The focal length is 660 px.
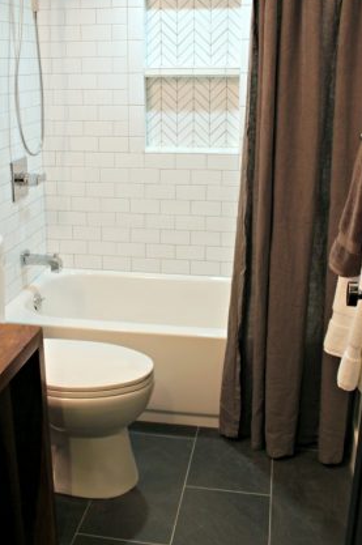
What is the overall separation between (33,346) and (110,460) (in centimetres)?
73

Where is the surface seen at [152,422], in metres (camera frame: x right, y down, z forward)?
(-0.12, 0.65, 2.86)

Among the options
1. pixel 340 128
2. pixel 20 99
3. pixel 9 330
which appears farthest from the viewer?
pixel 20 99

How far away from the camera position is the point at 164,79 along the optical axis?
3.30 metres

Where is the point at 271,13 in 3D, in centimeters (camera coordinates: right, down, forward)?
(31, -89, 225)

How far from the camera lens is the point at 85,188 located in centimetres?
343

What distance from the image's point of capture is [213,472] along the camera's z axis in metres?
2.53

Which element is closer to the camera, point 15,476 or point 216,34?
point 15,476

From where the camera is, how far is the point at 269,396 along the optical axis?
259 cm

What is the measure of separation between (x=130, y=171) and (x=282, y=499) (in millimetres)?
1763

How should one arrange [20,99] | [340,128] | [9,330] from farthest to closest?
[20,99], [340,128], [9,330]

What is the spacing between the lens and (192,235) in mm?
3407

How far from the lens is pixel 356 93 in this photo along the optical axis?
7.54 ft

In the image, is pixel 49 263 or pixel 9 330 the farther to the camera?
pixel 49 263

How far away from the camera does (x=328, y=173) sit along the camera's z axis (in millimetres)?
2447

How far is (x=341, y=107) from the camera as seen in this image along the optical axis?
230 centimetres

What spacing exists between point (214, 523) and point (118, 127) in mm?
1940

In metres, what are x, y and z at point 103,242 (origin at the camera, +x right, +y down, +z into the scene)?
(-0.41, -0.16, 3.50)

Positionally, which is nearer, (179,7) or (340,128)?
(340,128)

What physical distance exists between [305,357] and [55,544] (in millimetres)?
1151

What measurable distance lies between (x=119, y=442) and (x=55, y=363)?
1.22ft

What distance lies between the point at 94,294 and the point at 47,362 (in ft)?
3.80

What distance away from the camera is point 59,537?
2189 mm
